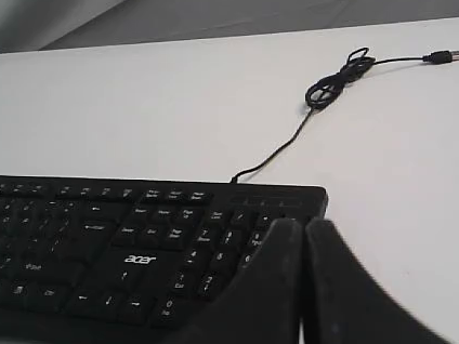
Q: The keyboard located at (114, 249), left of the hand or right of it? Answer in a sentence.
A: Relative to my fingers, the keyboard located at (114, 249) is on my left.
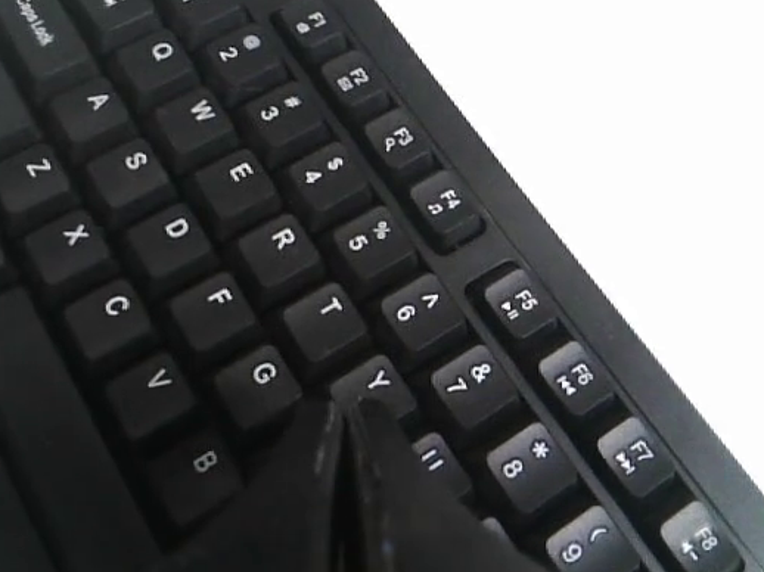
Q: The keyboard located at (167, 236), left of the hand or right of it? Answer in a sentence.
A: Relative to my fingers, the keyboard located at (167, 236) is on my left.
